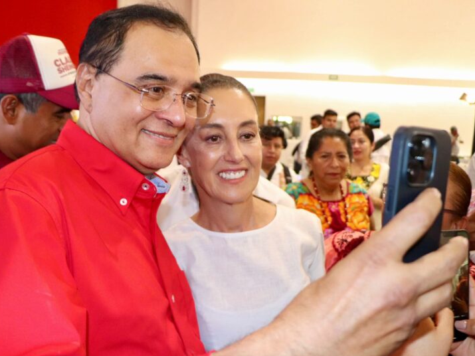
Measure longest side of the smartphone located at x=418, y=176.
6 in
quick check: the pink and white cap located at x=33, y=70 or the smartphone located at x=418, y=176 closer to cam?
The smartphone
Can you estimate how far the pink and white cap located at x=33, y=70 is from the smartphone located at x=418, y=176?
39 in
